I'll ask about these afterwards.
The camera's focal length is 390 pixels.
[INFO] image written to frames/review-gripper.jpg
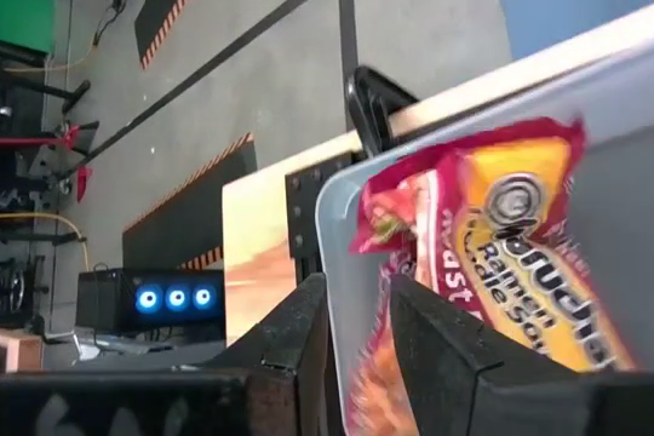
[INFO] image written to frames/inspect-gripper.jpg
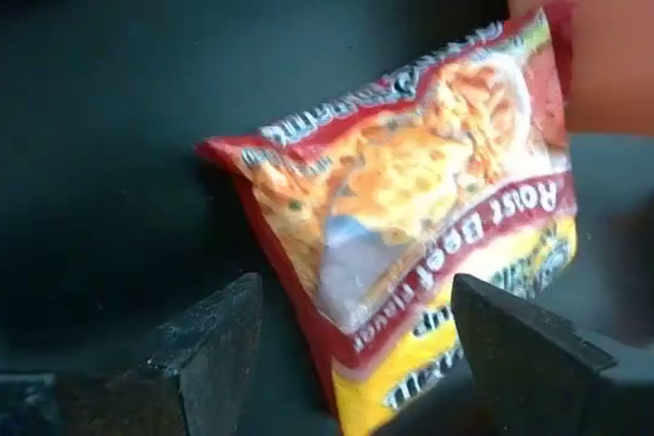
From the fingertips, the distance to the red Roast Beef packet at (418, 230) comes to 2 cm.
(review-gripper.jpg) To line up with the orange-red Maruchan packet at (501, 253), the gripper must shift right.
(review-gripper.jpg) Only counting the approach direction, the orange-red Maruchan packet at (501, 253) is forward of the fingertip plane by 4 cm.
